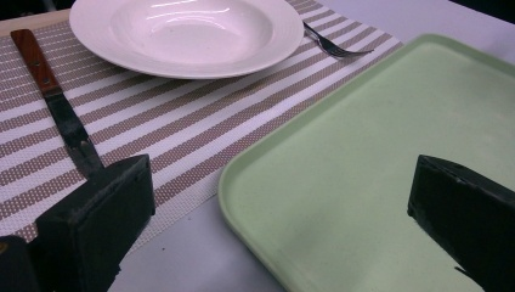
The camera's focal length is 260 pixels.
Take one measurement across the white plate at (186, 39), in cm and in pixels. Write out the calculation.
True size: about 18.1 cm
Edge pixels: (79, 39), (300, 39)
Size in pixels = 300 - 79 = 221 px
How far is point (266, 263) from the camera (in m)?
0.135
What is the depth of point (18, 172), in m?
0.162
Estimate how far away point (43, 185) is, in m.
0.159
